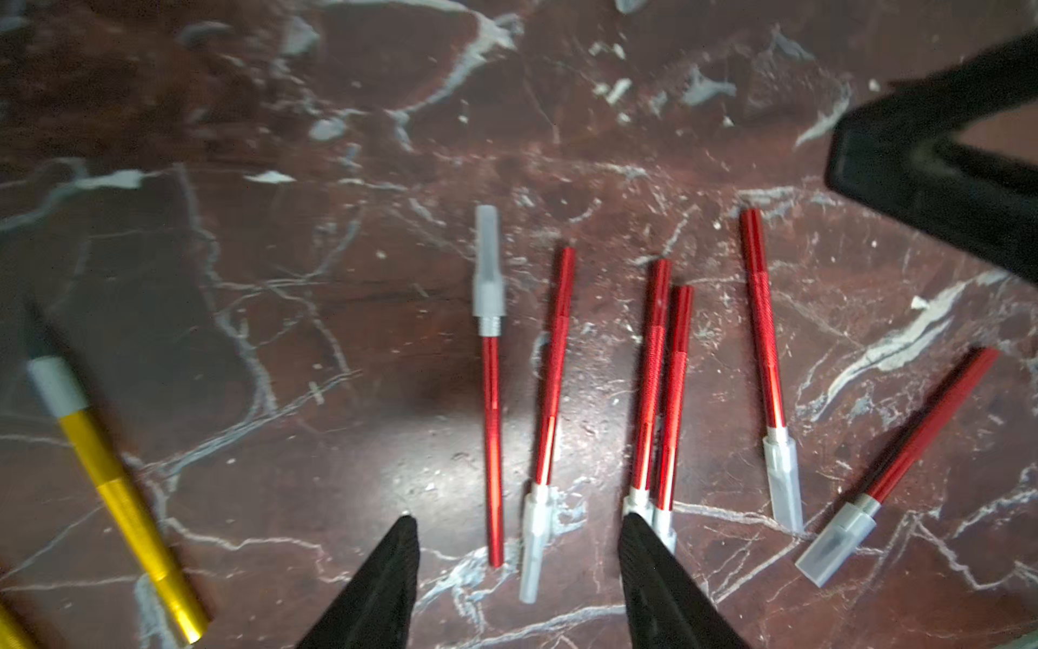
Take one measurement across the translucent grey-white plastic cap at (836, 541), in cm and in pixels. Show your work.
True size ≈ 4.8 cm
Opposite edges: (807, 576), (874, 499)
Size in pixels = √((874 − 807)² + (576 − 499)²) = 102 px
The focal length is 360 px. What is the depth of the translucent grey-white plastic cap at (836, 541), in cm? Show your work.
Depth = focal length × true size ÷ size in pixels = 360 × 4.8 ÷ 102 = 16.9 cm
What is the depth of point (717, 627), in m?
0.061
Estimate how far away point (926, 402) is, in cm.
18.7
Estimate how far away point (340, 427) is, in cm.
14.9
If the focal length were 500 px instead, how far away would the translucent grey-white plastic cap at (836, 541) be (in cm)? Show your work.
Depth = focal length × true size ÷ size in pixels = 500 × 4.8 ÷ 102 = 23.5 cm
